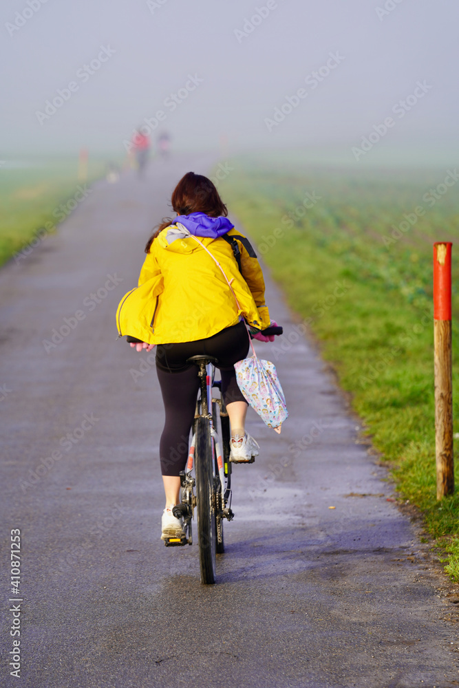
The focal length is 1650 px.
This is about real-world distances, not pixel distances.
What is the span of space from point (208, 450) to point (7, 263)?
28185 millimetres

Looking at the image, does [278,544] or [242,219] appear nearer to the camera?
[278,544]

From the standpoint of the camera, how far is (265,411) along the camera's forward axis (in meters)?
8.66

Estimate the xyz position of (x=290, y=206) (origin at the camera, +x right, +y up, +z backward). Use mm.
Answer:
(2631, 5898, -70812)

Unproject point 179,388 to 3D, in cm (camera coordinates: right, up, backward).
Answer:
(-26, -23, -859)

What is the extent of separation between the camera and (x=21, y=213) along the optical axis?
55875mm

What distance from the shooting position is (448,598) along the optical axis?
7996 millimetres

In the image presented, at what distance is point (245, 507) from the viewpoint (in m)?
11.2

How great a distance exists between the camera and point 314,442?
14227 millimetres

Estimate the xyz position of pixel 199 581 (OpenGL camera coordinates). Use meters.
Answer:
(-0.16, -1.26, -8.70)

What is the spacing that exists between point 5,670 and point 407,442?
23.7 feet

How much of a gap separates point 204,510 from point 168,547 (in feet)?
5.40

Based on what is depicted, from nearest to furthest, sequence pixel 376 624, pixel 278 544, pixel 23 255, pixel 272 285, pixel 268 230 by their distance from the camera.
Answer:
pixel 376 624, pixel 278 544, pixel 272 285, pixel 23 255, pixel 268 230

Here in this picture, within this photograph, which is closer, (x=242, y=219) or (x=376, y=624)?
(x=376, y=624)

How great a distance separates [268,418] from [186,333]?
75cm

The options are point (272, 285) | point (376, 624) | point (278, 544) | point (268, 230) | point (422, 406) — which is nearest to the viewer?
point (376, 624)

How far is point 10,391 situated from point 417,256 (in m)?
28.7

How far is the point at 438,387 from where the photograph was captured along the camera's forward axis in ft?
34.4

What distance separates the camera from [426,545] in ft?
31.1

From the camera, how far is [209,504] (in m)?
8.20

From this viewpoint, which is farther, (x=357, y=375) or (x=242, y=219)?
(x=242, y=219)

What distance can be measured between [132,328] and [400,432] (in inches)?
241

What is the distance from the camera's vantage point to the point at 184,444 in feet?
28.6
